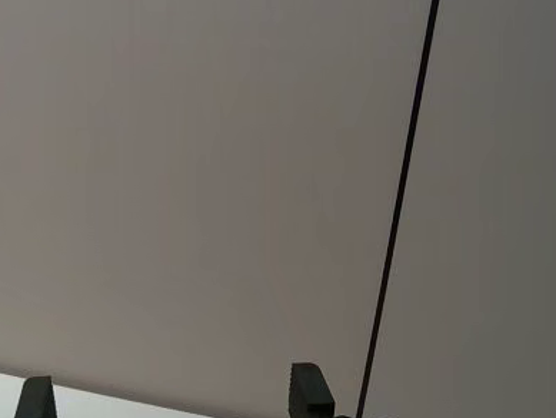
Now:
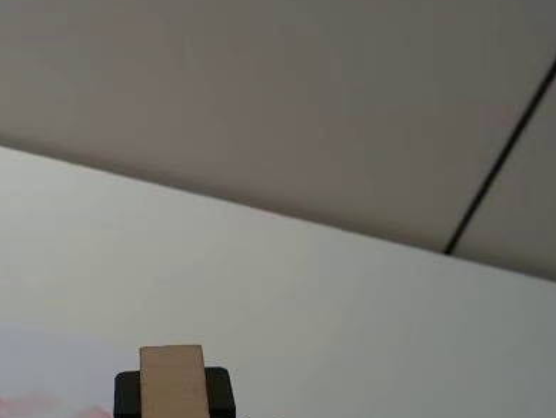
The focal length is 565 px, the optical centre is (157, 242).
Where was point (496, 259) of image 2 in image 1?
out of view
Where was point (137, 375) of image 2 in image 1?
on the gripper
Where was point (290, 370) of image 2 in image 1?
out of view
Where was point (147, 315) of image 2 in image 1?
out of view
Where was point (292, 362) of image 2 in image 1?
out of view
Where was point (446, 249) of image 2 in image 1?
out of view
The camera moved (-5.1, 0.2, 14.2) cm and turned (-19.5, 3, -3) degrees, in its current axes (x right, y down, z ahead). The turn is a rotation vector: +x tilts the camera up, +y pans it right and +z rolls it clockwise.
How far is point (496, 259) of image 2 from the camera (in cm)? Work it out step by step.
Match in image 1: out of view, so can't triangulate
Depth ~ 33.4 cm
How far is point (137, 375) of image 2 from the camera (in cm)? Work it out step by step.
Match in image 1: it moves with the camera, so can't triangulate
Depth ~ 16.4 cm
